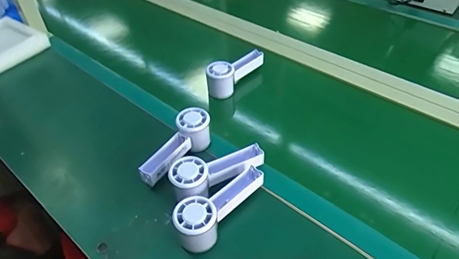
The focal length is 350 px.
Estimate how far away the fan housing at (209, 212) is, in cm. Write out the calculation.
Opposite edges: (252, 165), (184, 249)
Physical span ≈ 15.4 cm
Apparent span = √((252 − 184)² + (249 − 165)²) = 108 px
Distance = focal length × physical span / apparent span = 350 × 15.4 / 108 = 49.9 cm
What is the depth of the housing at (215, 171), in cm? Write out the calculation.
Opposite edges: (168, 179), (264, 161)
Physical span ≈ 15.2 cm
Apparent span = √((264 − 168)² + (179 − 161)²) = 98 px
Distance = focal length × physical span / apparent span = 350 × 15.2 / 98 = 54.3 cm
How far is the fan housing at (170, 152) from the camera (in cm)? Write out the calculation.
Opposite edges: (206, 111), (151, 187)
Physical span ≈ 15.7 cm
Apparent span = √((206 − 151)² + (187 − 111)²) = 94 px
Distance = focal length × physical span / apparent span = 350 × 15.7 / 94 = 58.5 cm
